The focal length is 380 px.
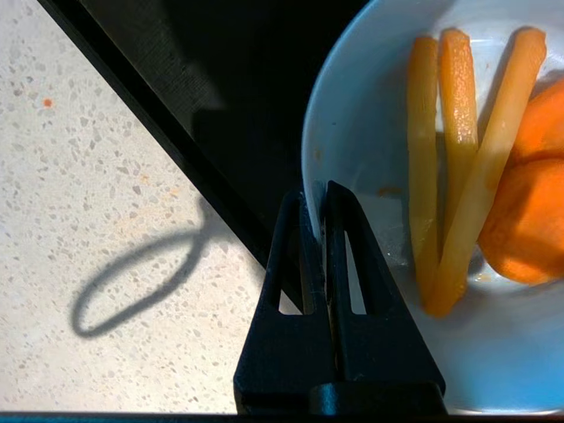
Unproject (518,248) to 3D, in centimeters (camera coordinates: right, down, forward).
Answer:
(7.6, 1.2, 12.1)

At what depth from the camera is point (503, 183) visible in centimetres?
12.2

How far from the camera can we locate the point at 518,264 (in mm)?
123

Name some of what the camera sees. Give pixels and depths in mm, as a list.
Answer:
- small round pale-blue dish [355, 134]: 135 mm

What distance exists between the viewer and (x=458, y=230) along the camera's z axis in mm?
124

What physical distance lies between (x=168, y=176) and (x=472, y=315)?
139 mm

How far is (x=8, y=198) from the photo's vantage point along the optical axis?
0.198 metres

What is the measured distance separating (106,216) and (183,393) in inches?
4.64

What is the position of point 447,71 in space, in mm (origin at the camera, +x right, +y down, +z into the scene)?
(51, -43, 118)

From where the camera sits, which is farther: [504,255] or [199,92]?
[199,92]

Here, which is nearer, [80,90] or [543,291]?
[543,291]

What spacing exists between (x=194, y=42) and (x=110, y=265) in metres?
0.122

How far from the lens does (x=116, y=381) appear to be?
0.237 meters

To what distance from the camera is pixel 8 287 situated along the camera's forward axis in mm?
222

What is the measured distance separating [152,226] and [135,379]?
0.360ft

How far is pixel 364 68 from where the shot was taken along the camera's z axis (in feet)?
0.385

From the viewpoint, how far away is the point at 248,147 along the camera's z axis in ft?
0.515

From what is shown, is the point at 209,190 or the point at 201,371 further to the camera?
the point at 201,371
